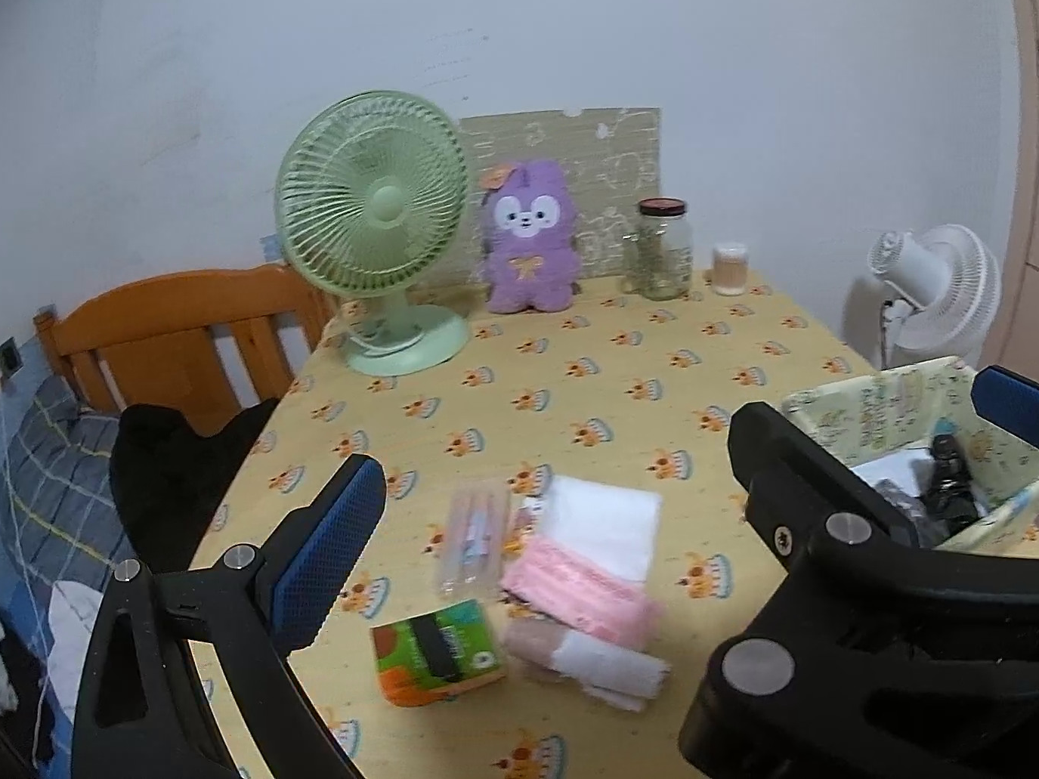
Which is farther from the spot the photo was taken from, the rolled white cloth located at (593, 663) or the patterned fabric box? the patterned fabric box
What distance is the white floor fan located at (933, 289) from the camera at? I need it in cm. 66.6 centimeters
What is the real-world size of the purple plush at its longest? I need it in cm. 22.1 centimeters
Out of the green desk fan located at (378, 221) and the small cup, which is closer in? the green desk fan
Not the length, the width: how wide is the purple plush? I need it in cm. 12.9 centimeters
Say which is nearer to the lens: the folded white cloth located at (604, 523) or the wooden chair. the folded white cloth
